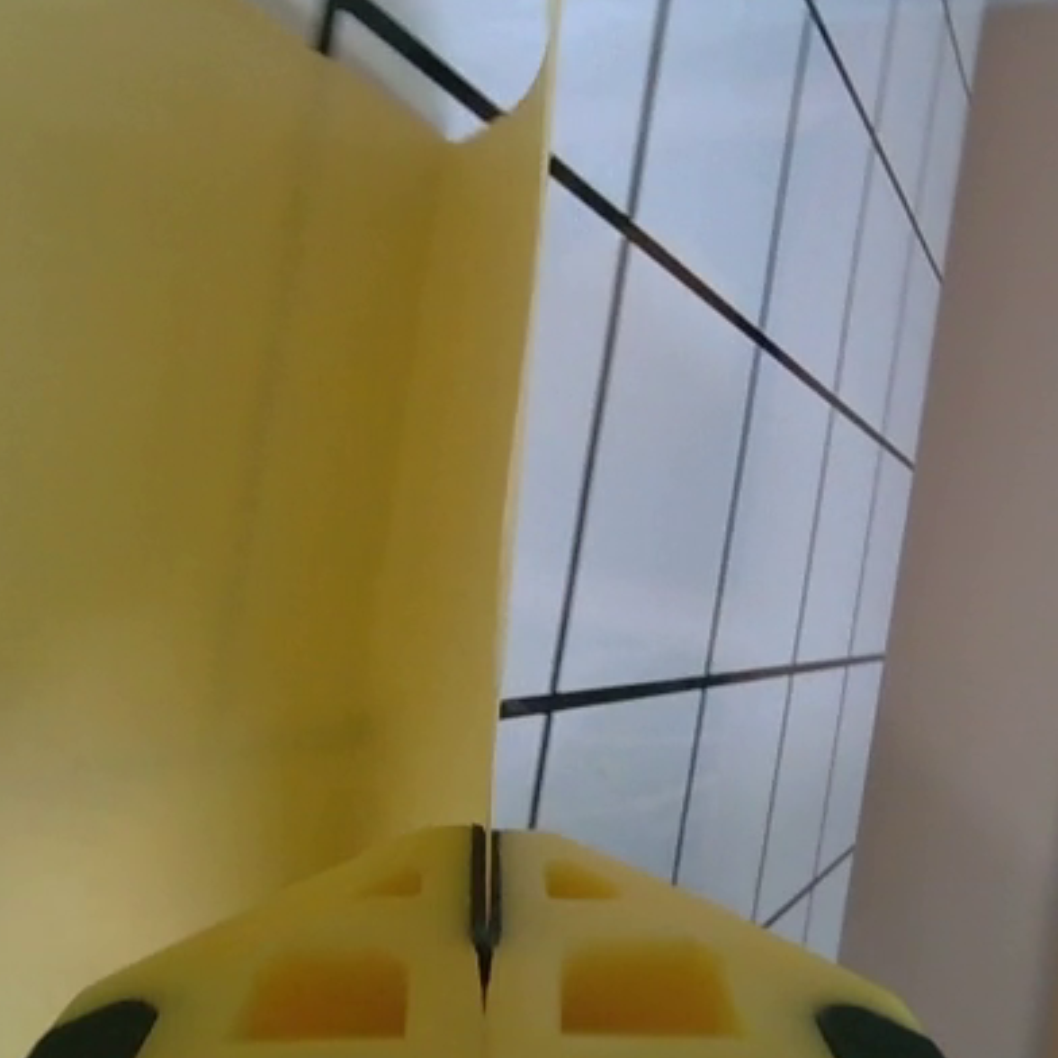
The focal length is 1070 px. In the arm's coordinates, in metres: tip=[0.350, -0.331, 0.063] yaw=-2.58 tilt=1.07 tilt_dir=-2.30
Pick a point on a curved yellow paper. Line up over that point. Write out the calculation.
Curved yellow paper: pixel (101, 568)
Going straight down, the gripper lands at: (86, 752)
Gap right in the image ≈ 0.004 m
Gap up in the image ≈ 0.021 m
Image right, in the arm's axes = (cos(yaw), sin(yaw)) = (cos(-2.58), sin(-2.58)) = (-0.846, -0.533)
Image up, in the arm's axes = (-sin(yaw), cos(yaw)) = (0.533, -0.846)
Move = gap right · image right + gap up · image up = 0.004 · (-0.846, -0.533) + 0.021 · (0.533, -0.846) = (0.008, -0.020) m
New position = tip + move = (0.350, -0.331) + (0.008, -0.020) = (0.358, -0.351) m
Length of the move = √(0.008² + (-0.020)²) = 0.022 m
Lined up before the move (within 0.02 m)? 0.022 ≥ 0.02, so no
